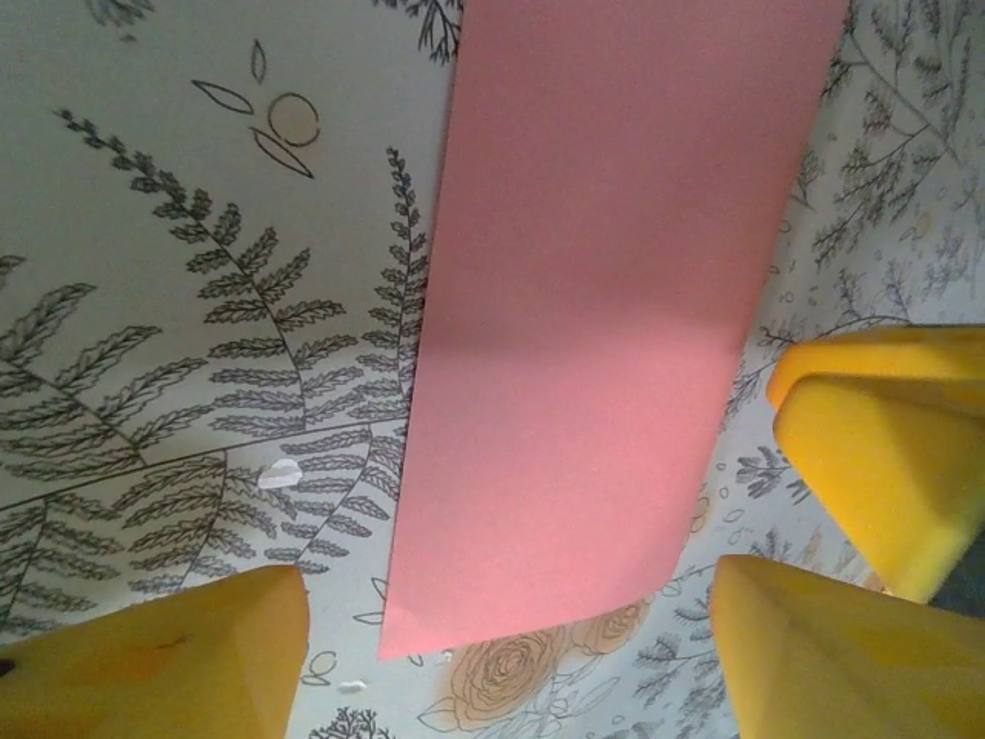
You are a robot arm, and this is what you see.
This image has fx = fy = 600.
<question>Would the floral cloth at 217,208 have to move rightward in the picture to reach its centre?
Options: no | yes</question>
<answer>yes</answer>
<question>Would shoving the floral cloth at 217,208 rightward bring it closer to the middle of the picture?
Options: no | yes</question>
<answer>yes</answer>
